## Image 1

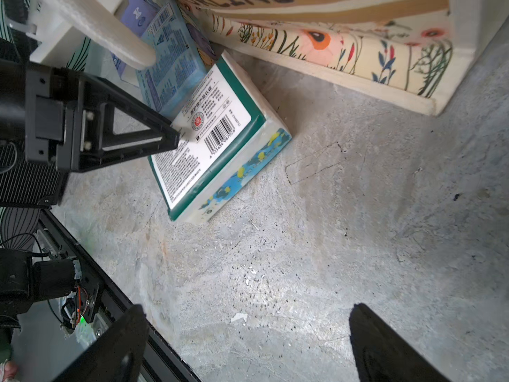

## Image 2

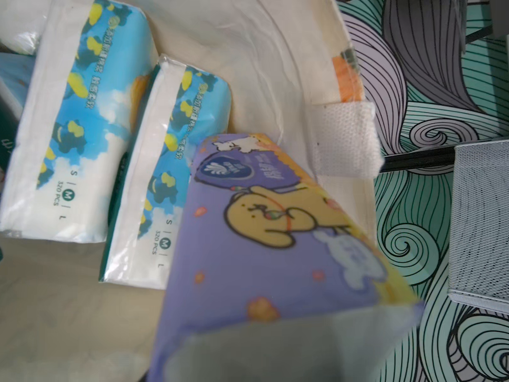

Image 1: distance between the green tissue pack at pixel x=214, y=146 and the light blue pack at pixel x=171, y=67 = 12.8 centimeters
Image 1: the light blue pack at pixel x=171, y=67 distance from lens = 26.8 centimeters
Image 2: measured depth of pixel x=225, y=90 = 15.0 centimeters
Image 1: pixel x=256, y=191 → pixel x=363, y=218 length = 10.5 centimeters
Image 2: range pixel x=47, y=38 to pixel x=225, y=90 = 10.1 centimeters
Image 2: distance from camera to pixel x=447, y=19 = 34.6 centimeters
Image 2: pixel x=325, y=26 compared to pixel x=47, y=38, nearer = pixel x=325, y=26
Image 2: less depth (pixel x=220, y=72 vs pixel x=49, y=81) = pixel x=49, y=81
